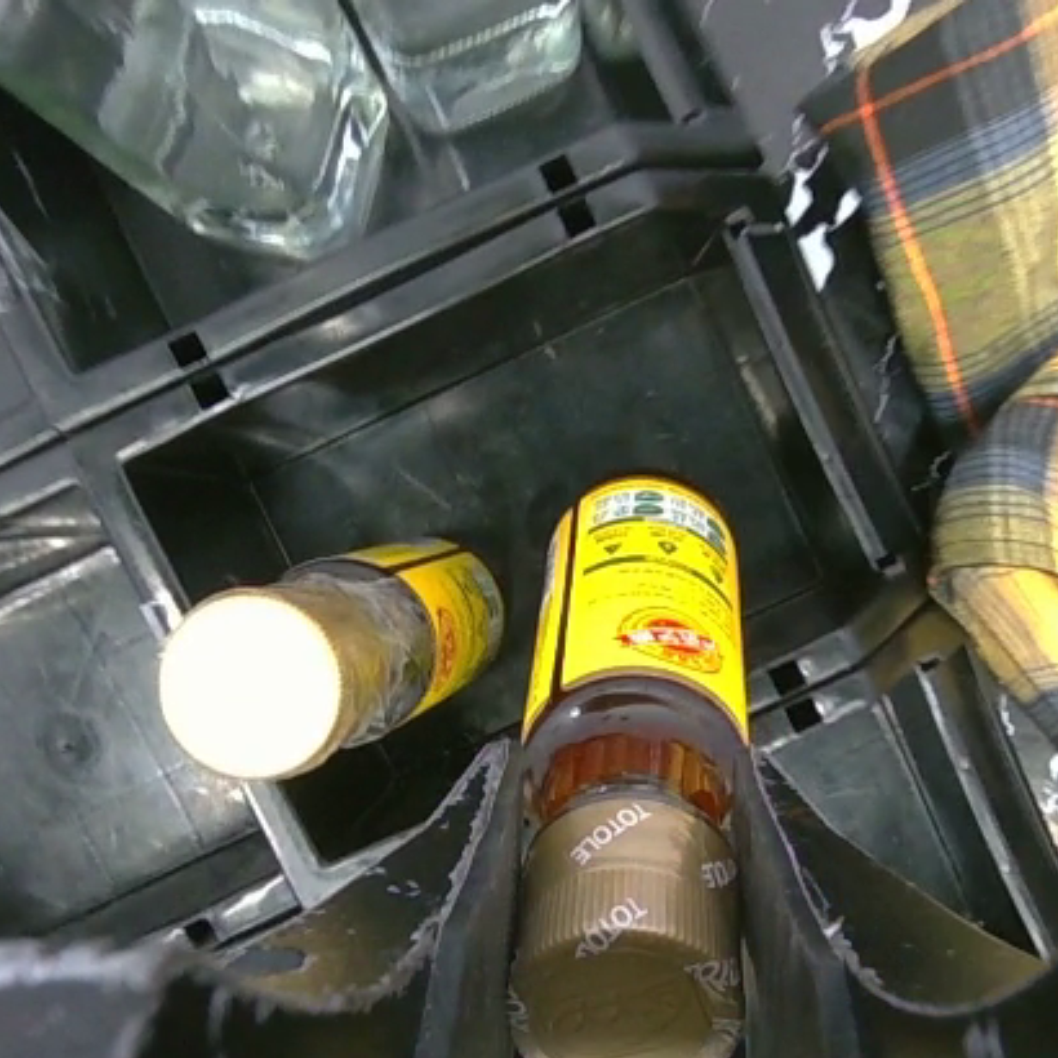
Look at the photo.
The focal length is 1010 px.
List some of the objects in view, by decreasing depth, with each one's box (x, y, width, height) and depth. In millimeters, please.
- black plastic crate: [77, 181, 824, 722]; 297 mm
- clear glass bottle: [157, 539, 346, 240]; 148 mm

